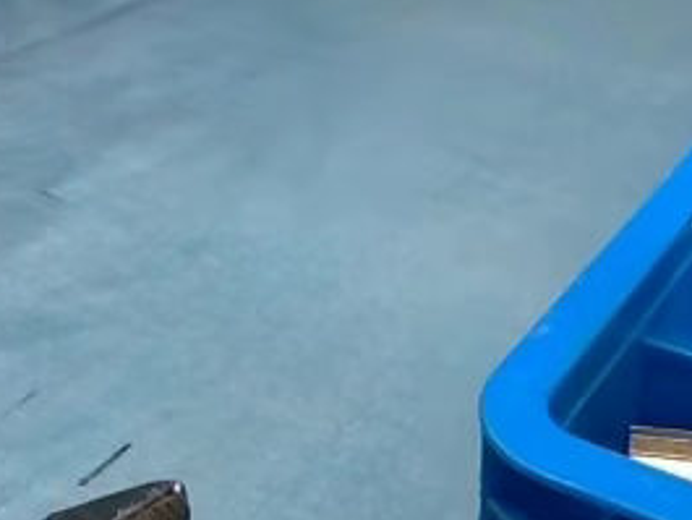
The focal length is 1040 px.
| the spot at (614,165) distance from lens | 0.445 meters |
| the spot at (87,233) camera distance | 0.417 meters |
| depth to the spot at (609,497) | 0.180 meters |
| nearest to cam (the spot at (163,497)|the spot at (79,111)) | the spot at (163,497) |
